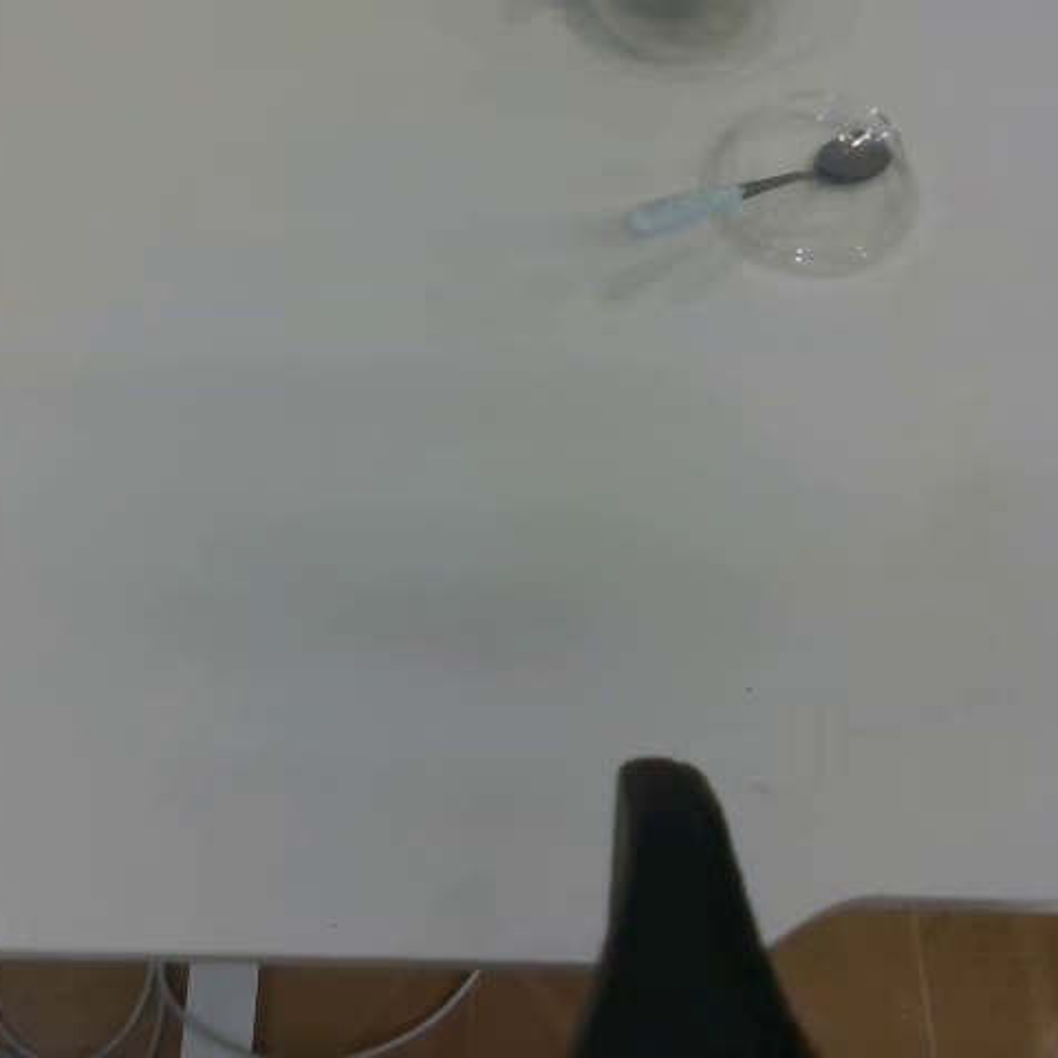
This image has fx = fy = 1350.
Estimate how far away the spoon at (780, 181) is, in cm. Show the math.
Actual size ≈ 11.8 cm
Edge pixels: (631, 231), (886, 146)
Size in the image = √((886 − 631)² + (231 − 146)²) = 269 px
Distance = focal length × actual size / size in the image = 1350 × 11.8 / 269 = 59.2 cm
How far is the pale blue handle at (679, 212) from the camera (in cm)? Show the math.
Actual size ≈ 5.0 cm
Edge pixels: (627, 225), (742, 197)
Size in the image = √((742 − 627)² + (225 − 197)²) = 118 px
Distance = focal length × actual size / size in the image = 1350 × 5.0 / 118 = 57.2 cm
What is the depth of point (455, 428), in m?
0.530
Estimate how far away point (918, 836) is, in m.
0.463
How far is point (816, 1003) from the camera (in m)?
1.335
